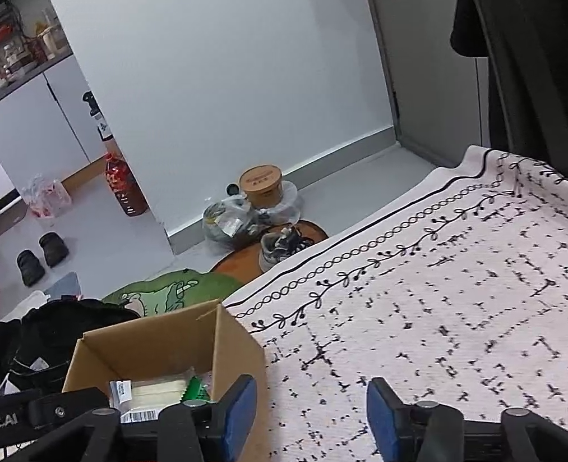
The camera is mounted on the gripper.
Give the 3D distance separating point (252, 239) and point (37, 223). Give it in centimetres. 160 cm.
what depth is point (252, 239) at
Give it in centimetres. 130 cm.
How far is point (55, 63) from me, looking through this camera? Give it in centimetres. 194 cm.
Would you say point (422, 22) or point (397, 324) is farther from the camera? Point (422, 22).
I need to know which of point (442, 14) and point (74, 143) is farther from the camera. Point (74, 143).
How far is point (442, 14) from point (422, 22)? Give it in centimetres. 11 cm.
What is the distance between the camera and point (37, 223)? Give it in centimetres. 216 cm.
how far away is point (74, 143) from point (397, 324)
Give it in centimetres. 235 cm.
